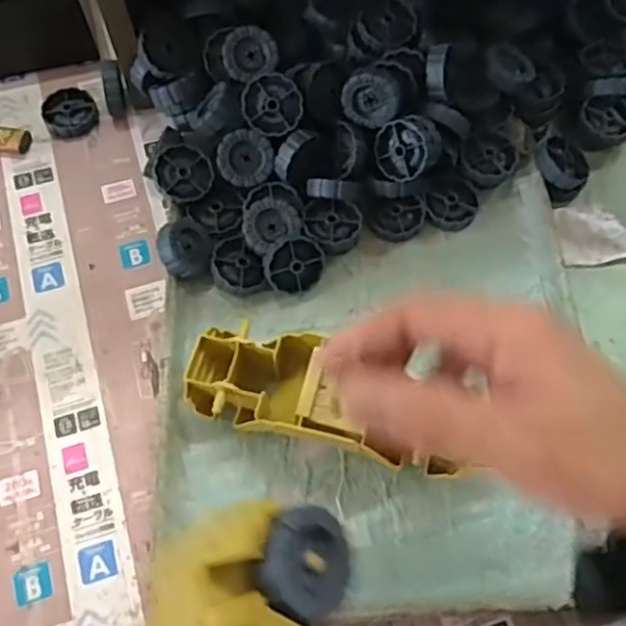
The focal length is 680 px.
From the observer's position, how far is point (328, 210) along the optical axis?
1.489ft

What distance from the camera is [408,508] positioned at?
15.43 inches

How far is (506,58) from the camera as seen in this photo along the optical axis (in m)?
0.470

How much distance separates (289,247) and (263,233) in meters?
0.025

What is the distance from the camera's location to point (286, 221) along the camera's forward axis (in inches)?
17.55

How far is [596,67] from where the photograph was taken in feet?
1.659

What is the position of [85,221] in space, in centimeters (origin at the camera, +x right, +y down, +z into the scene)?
(-16.1, -6.5, 48.3)

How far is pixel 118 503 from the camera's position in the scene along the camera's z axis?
1.323 feet

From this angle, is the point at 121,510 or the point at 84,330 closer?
the point at 121,510

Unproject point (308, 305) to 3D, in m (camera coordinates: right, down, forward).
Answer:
(-0.003, -0.005, 0.447)

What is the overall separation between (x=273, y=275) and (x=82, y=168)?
0.591 ft

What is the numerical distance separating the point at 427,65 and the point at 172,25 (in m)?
0.178

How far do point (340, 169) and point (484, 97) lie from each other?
0.370 ft

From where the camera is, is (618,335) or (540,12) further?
(540,12)

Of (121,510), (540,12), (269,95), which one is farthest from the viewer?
(540,12)

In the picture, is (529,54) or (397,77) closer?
(397,77)

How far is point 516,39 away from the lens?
497 mm

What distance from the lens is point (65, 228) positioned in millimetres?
482

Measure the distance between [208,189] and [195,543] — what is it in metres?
0.287

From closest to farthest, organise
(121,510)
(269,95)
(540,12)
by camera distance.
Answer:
(121,510)
(269,95)
(540,12)

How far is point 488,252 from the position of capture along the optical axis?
0.465 m

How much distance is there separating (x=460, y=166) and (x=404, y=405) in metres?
0.278

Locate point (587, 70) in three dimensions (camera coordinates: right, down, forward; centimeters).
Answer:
(20.7, -18.3, 50.5)
